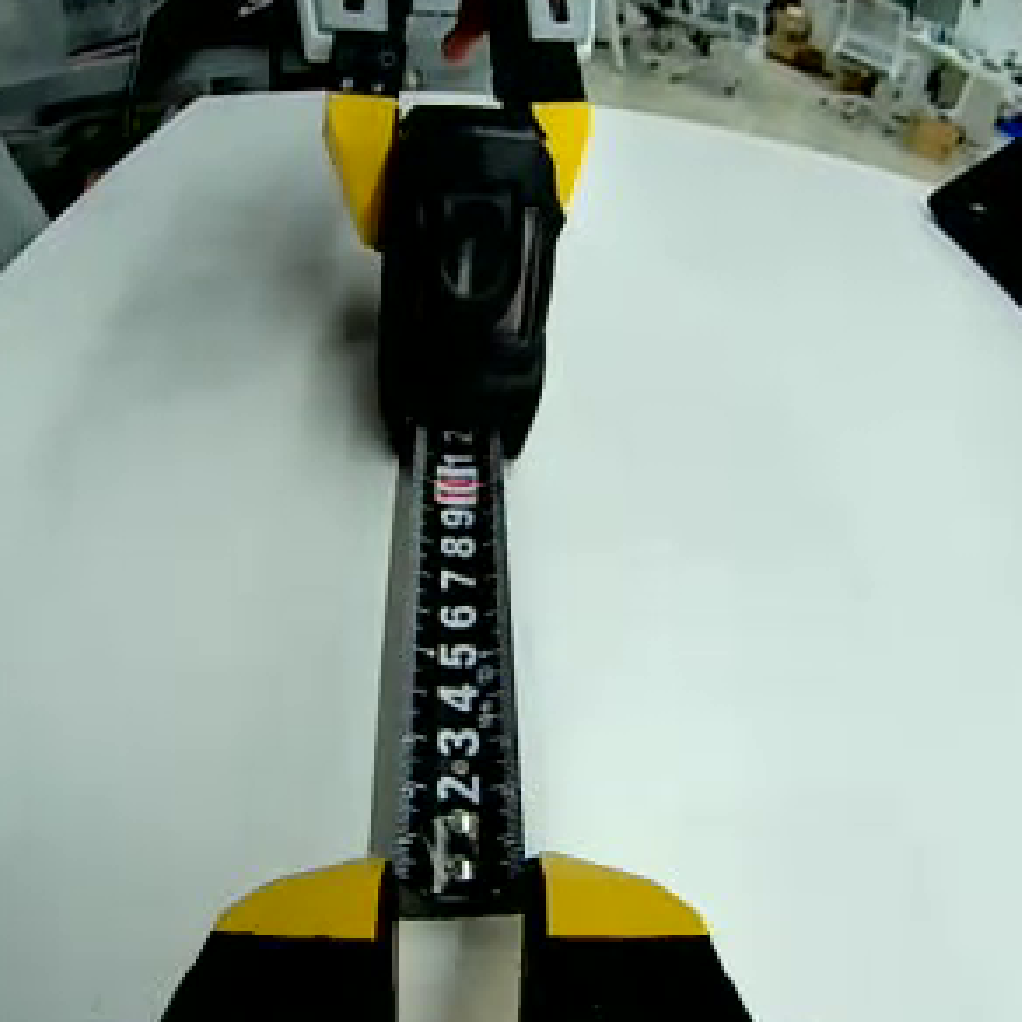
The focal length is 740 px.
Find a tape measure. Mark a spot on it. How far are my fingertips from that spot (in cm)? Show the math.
Where the fingertips would meet: at (487, 833), depth ≈ 12.5 cm
Tape measure: at (460, 810), depth ≈ 12.7 cm
Ahead = object depth - fingertip depth = 12.7 - 12.5 = 0.2 cm
Right of the fingertips ≈ -0.5 cm
Down from the fingertips ≈ -0.4 cm
Total distance = √(ahead² + right² + down²) = √(0.2² + (-0.5)² + (-0.4)²) = 0.7 cm
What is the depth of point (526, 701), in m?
0.161
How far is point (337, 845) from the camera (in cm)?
13.4
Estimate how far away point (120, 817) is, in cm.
13.2
